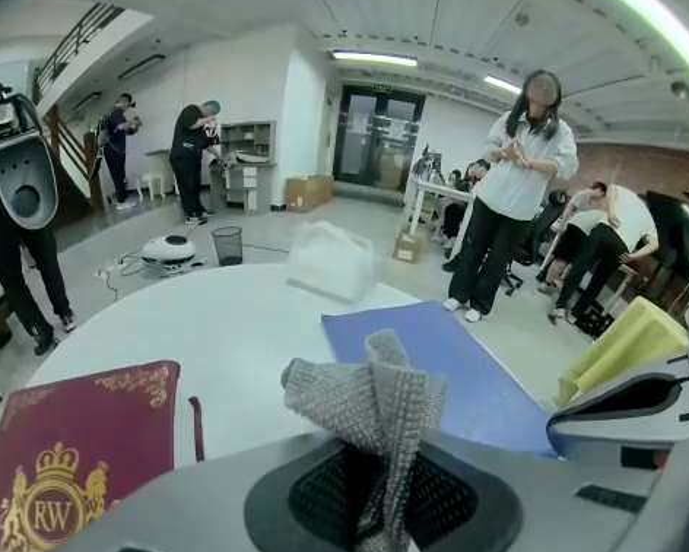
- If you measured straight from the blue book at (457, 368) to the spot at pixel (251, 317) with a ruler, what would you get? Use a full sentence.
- The Euclidean distance from the blue book at (457, 368) to the spot at pixel (251, 317) measures 20.0cm.
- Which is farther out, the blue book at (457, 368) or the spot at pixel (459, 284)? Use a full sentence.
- Between the spot at pixel (459, 284) and the blue book at (457, 368), the one that lies farther from the camera is the spot at pixel (459, 284).
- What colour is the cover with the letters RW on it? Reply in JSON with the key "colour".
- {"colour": "maroon"}
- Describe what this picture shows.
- A gripper holds a piece of textured cloth over a table with a few items on it, while several people stand or bend over in the large room behind.
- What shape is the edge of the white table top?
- The edge of the table top is curved and rounded.
